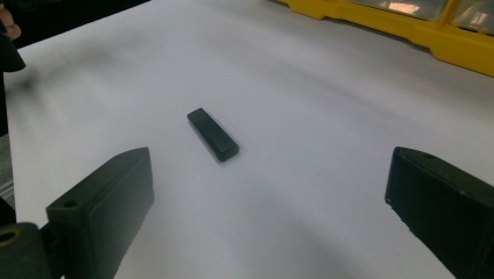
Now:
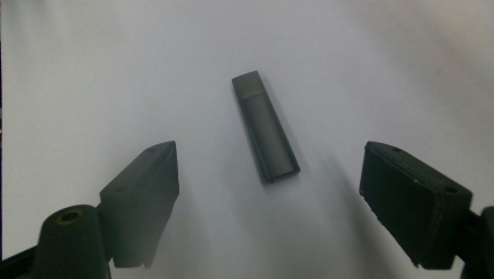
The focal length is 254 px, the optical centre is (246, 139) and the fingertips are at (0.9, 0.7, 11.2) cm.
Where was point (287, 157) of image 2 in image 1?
[228, 141]
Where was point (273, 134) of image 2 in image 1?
[217, 133]
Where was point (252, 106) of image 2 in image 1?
[202, 123]
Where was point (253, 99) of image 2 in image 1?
[201, 120]
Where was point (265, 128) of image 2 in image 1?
[212, 131]
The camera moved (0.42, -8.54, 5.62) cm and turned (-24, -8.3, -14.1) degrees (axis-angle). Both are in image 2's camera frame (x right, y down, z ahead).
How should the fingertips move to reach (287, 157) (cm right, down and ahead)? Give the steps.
In image 1: (228, 141)
Lens distortion: small
Corrected for the turn = (228, 141) rotated by (24, 8.3, 14.1) degrees = (279, 29)
Parallax in y = 29 − 157 = -128 px
Pixels from centre = 29 − 139 = -110 px
Depth = (focal length × move down − pixels from centre × move ahead) ÷ parallax = (254 × (-8.54) − (-110) × 5.62) ÷ (-128) = (-2169.16 − (-618.2)) ÷ (-128) = -1550.96 ÷ (-128) = 12.1 cm
Right of the camera = (x − centre x) × depth ÷ focal length = (287 − 246) × 12.1 ÷ 254 = 2.0 cm
Down from the camera = (y − centre y) × depth ÷ focal length = (157 − 139) × 12.1 ÷ 254 = 0.9 cm
From the fingertips = (right, down, depth) − fingertips = (2.0, 0.9, 12.1) − (0.9, 0.7, 11.2) = (1.1, 0.2, 0.9) cm
Is that point where the fingertips would close? maybe
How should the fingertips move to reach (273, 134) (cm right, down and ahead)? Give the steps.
In image 1: (217, 133)
Lens distortion: small
Corrected for the turn = (217, 133) rotated by (24, 8.3, 14.1) degrees = (270, 17)
Parallax in y = 17 − 134 = -117 px
Pixels from centre = 17 − 139 = -122 px
Depth = (focal length × move down − pixels from centre × move ahead) ÷ parallax = (254 × (-8.54) − (-122) × 5.62) ÷ (-117) = (-2169.16 − (-685.64)) ÷ (-117) = -1483.52 ÷ (-117) = 12.7 cm
Right of the camera = (x − centre x) × depth ÷ focal length = (273 − 246) × 12.7 ÷ 254 = 1.3 cm
Down from the camera = (y − centre y) × depth ÷ focal length = (134 − 139) × 12.7 ÷ 254 = -0.2 cm
From the fingertips = (right, down, depth) − fingertips = (1.3, -0.2, 12.7) − (0.9, 0.7, 11.2) = (0.4, -0.9, 1.5) cm
Is that point where the fingertips would close? no
